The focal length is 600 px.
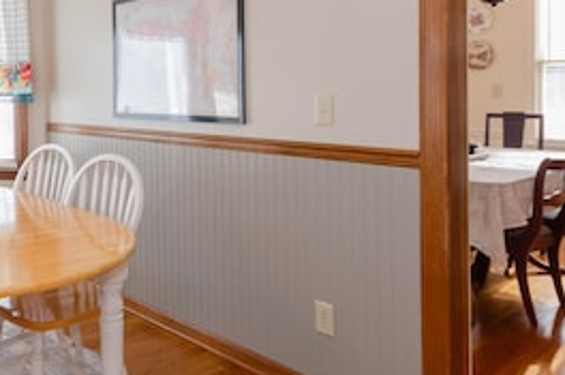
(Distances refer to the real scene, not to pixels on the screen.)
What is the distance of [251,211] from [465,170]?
870 mm

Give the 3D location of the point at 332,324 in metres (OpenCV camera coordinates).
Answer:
(0.16, 0.51, 2.45)

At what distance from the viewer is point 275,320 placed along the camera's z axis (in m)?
2.63

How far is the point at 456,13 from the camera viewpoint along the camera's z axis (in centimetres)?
203

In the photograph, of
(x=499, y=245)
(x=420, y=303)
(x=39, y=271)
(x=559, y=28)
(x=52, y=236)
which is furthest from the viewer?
(x=559, y=28)

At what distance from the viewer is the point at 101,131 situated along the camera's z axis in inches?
129

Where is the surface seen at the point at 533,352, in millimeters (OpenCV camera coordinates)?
(1062, 715, 3169)

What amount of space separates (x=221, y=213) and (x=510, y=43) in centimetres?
379

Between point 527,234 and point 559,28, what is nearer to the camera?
point 527,234

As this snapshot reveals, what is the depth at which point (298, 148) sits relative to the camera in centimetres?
244

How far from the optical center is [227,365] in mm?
2757

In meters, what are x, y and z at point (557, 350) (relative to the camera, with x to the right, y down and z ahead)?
(1.17, 0.71, 3.20)

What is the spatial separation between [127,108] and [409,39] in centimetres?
163

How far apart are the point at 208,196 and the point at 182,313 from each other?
0.64 meters

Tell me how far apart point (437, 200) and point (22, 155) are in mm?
2615

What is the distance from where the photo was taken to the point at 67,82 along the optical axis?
350cm

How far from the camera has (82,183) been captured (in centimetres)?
240

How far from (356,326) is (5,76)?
8.30 ft

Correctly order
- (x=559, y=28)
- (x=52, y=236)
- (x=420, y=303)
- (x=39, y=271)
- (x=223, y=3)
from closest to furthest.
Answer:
(x=39, y=271), (x=52, y=236), (x=420, y=303), (x=223, y=3), (x=559, y=28)

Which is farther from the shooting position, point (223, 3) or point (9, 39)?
point (9, 39)

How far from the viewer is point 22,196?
232cm

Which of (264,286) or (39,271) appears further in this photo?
(264,286)

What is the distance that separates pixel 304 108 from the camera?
2.41 metres
